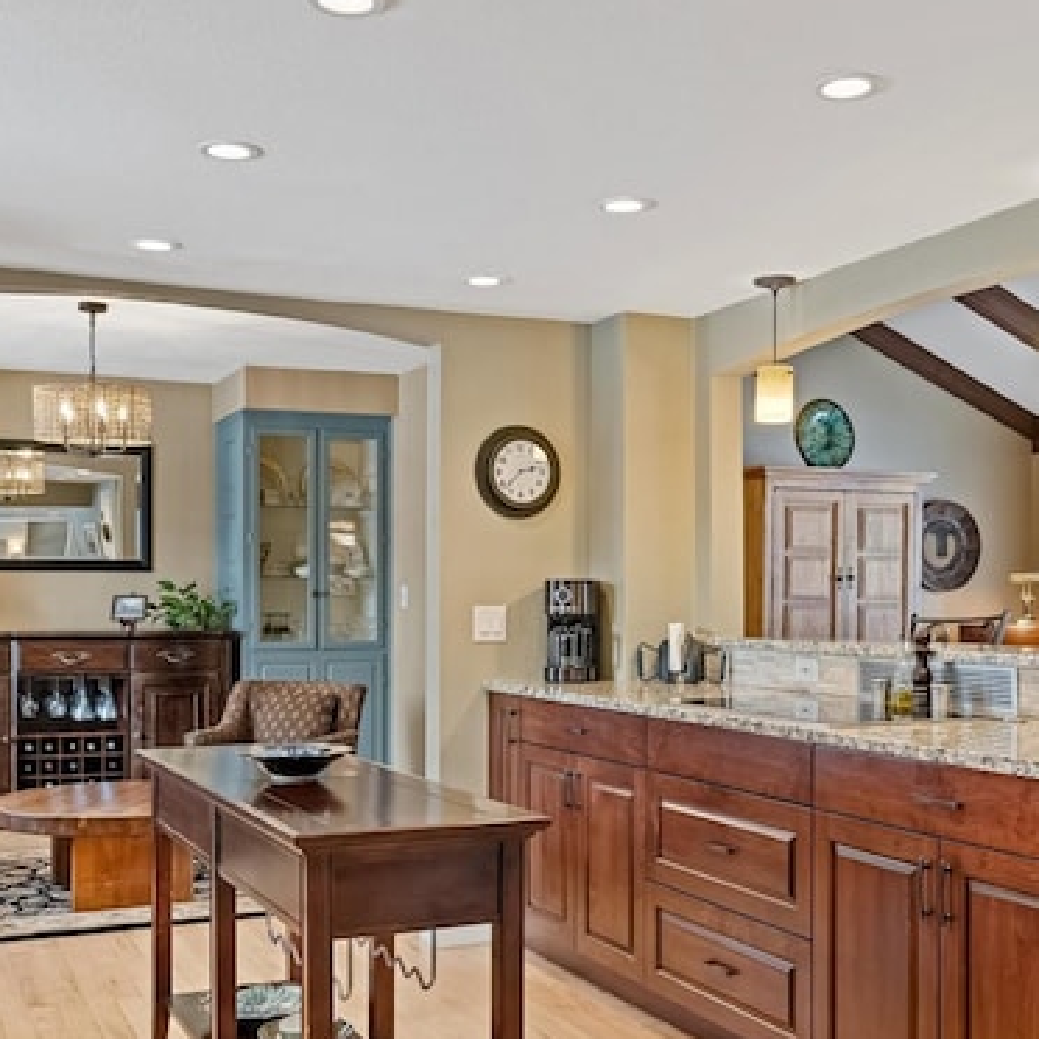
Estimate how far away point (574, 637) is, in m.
5.266
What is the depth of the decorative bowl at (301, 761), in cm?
321.7
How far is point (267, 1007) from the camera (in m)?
3.553
